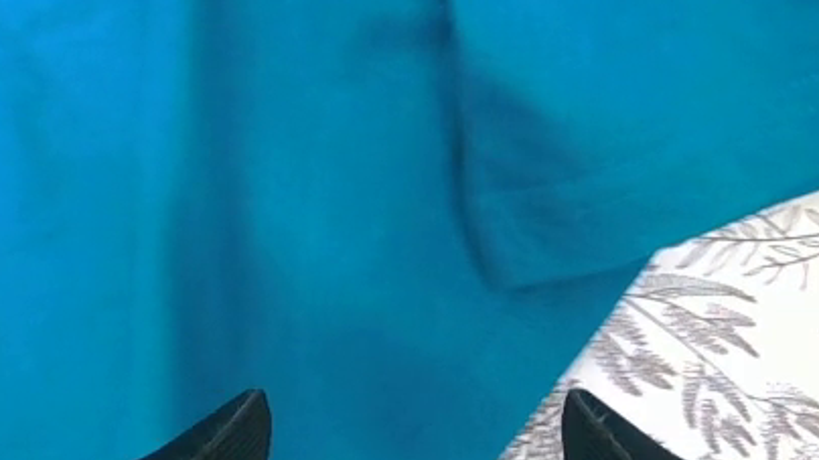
Prompt: How far do the fingertips need to slide left or right to match up with the fabric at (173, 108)?
Response: Left 0.056 m.

Prompt: Distance the end effector must still advance to come level with the fabric?
Response: 0.072 m.

